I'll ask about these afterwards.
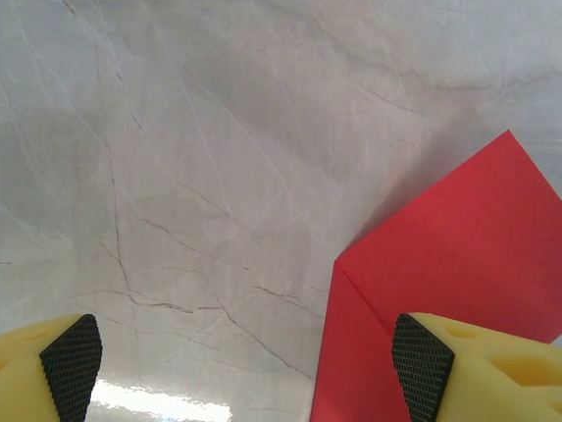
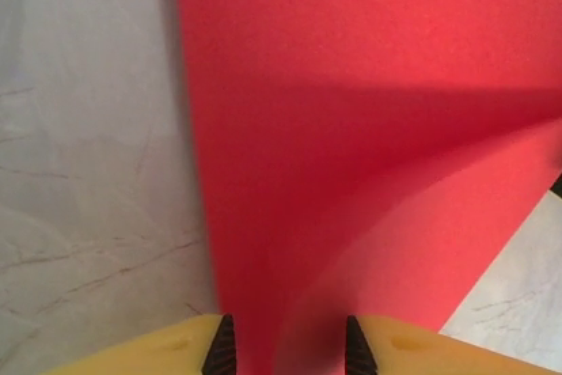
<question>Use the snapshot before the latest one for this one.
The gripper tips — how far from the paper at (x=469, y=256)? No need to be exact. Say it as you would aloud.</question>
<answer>one hundred nineteen millimetres</answer>
